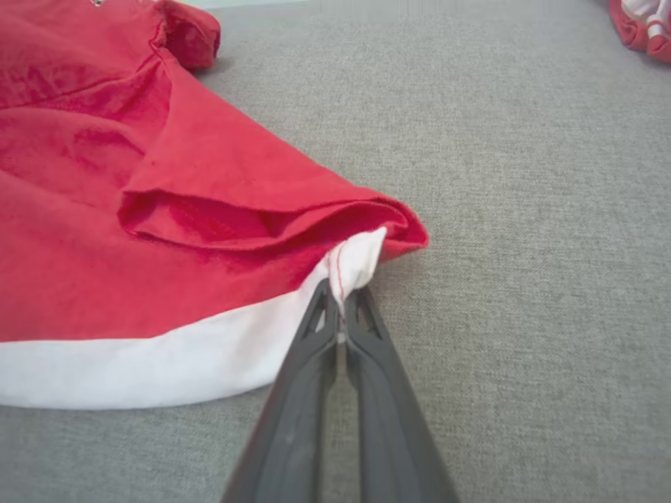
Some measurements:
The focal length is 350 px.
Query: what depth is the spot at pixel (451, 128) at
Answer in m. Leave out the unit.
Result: 0.169
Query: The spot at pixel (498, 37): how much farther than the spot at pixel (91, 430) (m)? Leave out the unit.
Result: 0.108
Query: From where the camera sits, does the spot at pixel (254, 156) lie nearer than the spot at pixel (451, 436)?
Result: no
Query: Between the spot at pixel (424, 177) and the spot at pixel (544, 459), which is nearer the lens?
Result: spot at pixel (544, 459)
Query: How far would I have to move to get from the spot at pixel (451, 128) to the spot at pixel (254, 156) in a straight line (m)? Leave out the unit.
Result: 0.096
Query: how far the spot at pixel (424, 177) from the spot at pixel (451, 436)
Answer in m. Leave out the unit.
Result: 0.105
